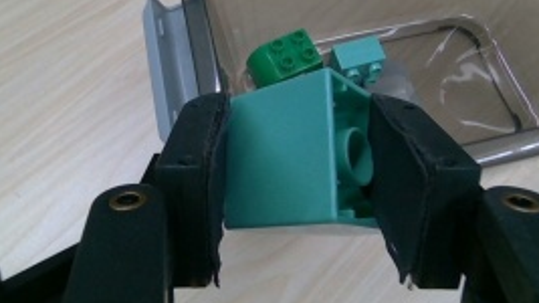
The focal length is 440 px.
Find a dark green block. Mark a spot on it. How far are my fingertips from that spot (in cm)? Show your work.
Where the fingertips would meet: at (299, 138), depth ≈ 11.4 cm
Dark green block: at (285, 55), depth ≈ 30.3 cm
Forward = object depth − fingertip depth = 30.3 − 11.4 = 18.9 cm
Right of the fingertips ≈ 0.7 cm
Down from the fingertips ≈ -4.4 cm
Distance = √(forward² + right² + down²) = √(18.9² + 0.7² + (-4.4)²) = 19.4 cm
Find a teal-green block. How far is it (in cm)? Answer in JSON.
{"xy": [293, 160], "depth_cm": 9.0}
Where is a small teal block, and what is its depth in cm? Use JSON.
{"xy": [358, 55], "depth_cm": 29.2}
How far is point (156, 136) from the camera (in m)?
0.312
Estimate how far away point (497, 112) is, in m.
0.308
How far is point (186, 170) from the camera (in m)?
0.075
